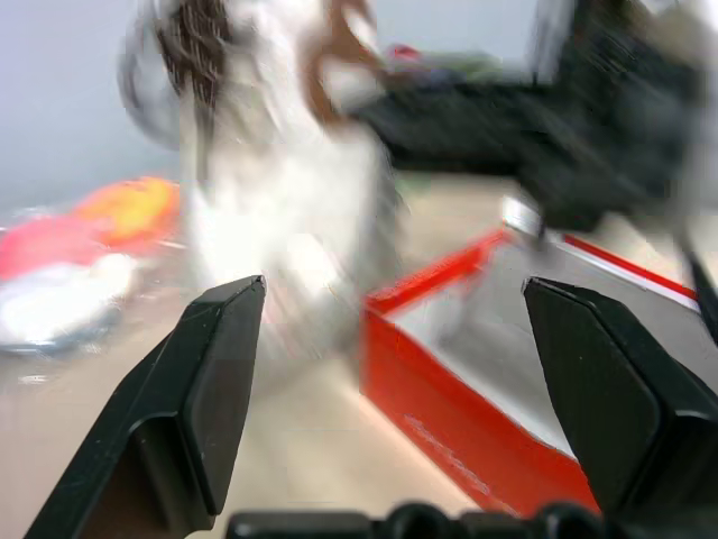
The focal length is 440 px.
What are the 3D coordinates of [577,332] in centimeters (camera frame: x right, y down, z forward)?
(4.0, 1.1, 8.1)

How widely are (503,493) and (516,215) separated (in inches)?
7.19

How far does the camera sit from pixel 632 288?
25.4 centimetres

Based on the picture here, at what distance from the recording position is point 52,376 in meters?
0.310

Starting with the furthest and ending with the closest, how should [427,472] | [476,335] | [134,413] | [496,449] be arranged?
1. [476,335]
2. [427,472]
3. [496,449]
4. [134,413]

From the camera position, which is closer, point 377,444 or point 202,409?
point 202,409

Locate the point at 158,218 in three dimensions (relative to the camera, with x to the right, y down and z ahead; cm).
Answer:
(-19.8, -5.3, 43.9)

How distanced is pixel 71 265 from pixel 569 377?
37.5cm

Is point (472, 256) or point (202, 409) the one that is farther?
point (472, 256)

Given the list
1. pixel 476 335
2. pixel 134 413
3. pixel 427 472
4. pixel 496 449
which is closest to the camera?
pixel 134 413

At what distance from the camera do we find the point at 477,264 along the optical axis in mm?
295

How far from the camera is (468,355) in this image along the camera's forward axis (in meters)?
0.306

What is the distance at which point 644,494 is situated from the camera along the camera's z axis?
66 millimetres

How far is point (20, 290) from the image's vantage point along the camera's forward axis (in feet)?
1.037

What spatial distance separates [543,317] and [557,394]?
17mm

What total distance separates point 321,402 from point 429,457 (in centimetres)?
7.6

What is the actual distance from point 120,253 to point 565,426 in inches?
15.19

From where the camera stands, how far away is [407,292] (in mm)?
252

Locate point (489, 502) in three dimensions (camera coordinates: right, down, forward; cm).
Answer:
(6.6, 11.5, 21.9)

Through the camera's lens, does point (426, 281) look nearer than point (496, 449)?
No

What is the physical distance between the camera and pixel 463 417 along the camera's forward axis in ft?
0.666

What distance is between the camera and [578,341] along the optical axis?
0.080 meters

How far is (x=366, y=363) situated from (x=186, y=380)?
201mm
